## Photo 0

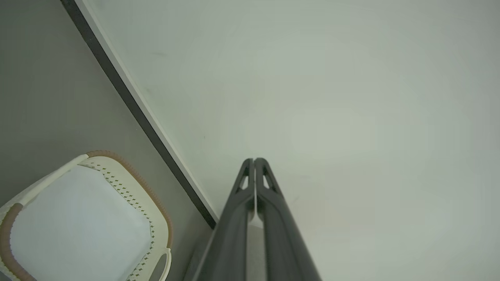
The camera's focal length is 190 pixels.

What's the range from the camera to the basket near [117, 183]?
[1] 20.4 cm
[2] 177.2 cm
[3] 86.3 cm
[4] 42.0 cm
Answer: [4] 42.0 cm
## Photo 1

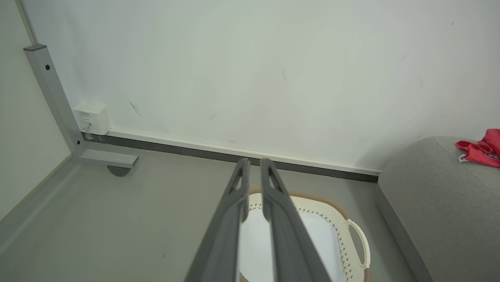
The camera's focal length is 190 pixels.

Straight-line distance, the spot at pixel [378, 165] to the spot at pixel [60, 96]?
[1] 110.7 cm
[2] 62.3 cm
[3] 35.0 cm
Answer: [1] 110.7 cm
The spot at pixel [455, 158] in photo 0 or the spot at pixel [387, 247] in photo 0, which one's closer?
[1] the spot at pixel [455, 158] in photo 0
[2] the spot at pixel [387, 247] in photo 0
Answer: [1] the spot at pixel [455, 158] in photo 0
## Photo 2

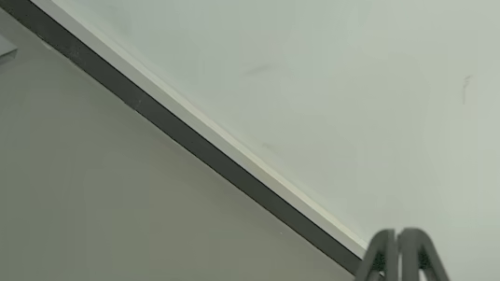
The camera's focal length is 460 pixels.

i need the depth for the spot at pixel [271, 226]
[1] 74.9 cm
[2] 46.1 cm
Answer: [1] 74.9 cm
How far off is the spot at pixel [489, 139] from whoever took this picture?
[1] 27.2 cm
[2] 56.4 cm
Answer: [2] 56.4 cm
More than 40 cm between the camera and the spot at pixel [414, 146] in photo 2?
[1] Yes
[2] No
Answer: [1] Yes
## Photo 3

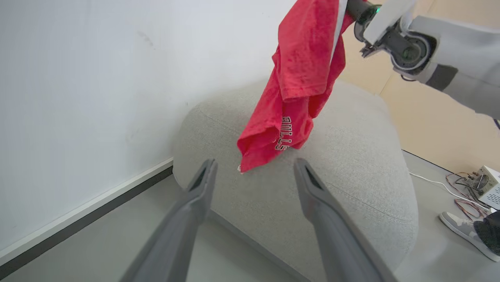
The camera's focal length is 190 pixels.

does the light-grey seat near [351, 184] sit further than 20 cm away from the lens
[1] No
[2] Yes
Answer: [2] Yes
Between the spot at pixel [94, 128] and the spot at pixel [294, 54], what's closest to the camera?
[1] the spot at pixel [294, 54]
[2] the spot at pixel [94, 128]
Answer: [1] the spot at pixel [294, 54]
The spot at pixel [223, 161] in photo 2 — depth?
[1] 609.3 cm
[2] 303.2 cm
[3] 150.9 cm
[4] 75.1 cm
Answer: [4] 75.1 cm
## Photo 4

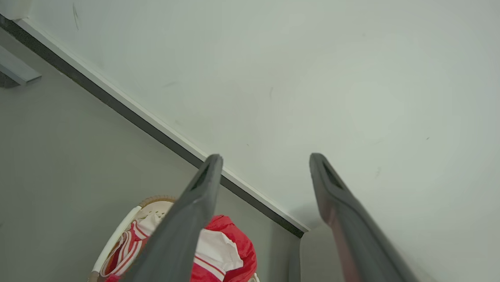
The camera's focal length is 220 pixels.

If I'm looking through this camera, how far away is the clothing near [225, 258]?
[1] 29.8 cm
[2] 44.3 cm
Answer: [2] 44.3 cm
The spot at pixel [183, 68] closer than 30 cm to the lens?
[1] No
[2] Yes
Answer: [1] No
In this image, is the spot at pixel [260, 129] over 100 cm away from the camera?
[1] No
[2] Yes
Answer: [1] No
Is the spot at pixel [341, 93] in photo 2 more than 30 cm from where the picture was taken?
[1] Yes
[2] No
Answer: [1] Yes
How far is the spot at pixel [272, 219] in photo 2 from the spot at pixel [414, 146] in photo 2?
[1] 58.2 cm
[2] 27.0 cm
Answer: [2] 27.0 cm
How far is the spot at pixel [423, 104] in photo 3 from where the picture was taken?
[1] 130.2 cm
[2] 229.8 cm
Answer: [1] 130.2 cm
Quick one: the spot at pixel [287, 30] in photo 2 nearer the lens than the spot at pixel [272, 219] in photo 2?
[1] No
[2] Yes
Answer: [2] Yes
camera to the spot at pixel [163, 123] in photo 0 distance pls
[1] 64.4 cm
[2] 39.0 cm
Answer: [1] 64.4 cm
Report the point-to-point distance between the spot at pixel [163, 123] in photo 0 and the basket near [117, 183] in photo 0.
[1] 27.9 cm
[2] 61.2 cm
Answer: [1] 27.9 cm
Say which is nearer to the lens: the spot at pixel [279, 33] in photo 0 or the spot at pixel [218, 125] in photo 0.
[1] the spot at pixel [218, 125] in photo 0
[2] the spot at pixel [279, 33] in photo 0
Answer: [2] the spot at pixel [279, 33] in photo 0
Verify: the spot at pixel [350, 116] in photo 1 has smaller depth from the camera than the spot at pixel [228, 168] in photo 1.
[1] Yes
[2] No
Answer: [1] Yes
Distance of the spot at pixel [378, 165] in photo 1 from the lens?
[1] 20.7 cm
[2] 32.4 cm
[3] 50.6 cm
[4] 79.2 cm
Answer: [4] 79.2 cm
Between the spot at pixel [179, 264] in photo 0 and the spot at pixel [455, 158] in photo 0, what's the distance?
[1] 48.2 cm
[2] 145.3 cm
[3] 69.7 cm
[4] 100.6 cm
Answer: [4] 100.6 cm
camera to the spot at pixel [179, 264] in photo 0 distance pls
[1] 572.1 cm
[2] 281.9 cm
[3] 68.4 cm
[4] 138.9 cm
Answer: [3] 68.4 cm
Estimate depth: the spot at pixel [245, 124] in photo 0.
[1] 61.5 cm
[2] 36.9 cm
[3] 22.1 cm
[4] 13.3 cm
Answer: [1] 61.5 cm
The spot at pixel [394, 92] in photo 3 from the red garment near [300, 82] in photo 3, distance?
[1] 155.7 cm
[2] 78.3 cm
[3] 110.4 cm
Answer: [1] 155.7 cm
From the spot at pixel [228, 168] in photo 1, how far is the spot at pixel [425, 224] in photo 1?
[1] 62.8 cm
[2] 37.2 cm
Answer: [1] 62.8 cm
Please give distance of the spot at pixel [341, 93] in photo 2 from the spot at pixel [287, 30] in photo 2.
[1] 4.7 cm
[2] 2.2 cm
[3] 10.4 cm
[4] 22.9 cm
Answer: [3] 10.4 cm
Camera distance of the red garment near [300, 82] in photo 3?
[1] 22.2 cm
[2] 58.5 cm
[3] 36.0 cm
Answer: [1] 22.2 cm
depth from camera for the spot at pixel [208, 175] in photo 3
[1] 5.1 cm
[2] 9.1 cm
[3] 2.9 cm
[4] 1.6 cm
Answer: [2] 9.1 cm
